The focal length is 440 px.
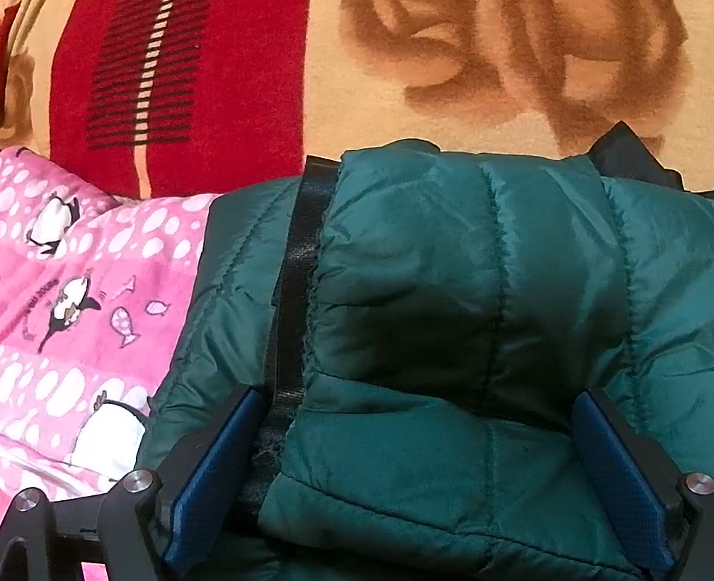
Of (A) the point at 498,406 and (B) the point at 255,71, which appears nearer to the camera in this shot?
(A) the point at 498,406

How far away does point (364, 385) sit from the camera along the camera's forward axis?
10.2 cm

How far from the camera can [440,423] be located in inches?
3.80

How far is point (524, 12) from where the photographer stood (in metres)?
0.189

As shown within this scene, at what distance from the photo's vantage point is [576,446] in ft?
0.315

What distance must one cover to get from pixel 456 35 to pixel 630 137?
0.108 meters

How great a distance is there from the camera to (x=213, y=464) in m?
0.083

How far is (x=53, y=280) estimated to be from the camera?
236mm

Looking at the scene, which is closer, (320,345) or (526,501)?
(526,501)

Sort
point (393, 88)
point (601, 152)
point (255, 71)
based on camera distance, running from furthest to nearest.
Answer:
1. point (255, 71)
2. point (393, 88)
3. point (601, 152)

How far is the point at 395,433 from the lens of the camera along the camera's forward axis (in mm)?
94

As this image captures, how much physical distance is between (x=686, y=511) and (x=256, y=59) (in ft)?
0.969

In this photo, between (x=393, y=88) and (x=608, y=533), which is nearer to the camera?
(x=608, y=533)

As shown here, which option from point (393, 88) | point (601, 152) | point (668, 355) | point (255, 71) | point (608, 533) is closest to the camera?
point (608, 533)

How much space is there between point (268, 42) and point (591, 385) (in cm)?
25.8

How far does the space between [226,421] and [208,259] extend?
0.084 metres

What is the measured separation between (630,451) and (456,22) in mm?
222

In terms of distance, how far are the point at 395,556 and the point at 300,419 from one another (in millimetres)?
38

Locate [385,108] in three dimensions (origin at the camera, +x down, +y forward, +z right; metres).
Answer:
(-0.101, 0.228, 0.014)

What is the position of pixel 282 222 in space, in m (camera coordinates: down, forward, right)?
(-0.024, 0.153, -0.027)

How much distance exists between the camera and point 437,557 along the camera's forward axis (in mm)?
75

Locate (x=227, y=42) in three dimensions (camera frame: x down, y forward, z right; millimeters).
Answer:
(-164, 251, -92)

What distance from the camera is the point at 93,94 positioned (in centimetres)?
29.1
